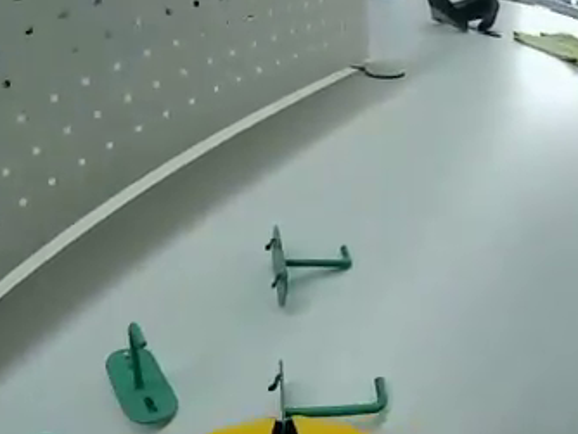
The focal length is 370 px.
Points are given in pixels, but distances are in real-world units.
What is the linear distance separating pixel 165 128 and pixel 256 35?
0.398 ft

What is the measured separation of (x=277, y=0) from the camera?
0.995 feet

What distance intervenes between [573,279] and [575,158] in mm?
159

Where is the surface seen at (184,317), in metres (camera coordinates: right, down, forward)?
(-0.054, 0.051, 0.179)

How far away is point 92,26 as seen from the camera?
19.5 cm

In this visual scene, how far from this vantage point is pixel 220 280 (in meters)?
0.196

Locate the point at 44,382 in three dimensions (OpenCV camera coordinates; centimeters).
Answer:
(-13.3, 8.8, 15.1)

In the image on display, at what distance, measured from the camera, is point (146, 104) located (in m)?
0.253

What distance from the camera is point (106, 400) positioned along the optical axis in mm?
143

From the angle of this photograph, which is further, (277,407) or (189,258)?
(189,258)

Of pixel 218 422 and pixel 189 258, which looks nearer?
pixel 218 422

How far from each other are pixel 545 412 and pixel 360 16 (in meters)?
0.442

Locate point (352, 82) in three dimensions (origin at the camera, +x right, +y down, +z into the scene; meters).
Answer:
(0.074, -0.159, 0.405)

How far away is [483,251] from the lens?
188 millimetres

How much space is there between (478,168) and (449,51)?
363mm

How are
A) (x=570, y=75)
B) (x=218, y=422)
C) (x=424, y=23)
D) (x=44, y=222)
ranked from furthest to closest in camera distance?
(x=424, y=23) > (x=570, y=75) > (x=44, y=222) > (x=218, y=422)

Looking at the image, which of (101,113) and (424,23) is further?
(424,23)

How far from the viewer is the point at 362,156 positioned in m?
0.276

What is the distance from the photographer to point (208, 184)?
0.892 ft

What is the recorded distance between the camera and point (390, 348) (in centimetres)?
15.2

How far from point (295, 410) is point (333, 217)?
0.124 metres

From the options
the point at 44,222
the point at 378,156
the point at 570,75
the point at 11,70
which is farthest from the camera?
the point at 570,75

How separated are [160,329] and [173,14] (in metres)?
0.222
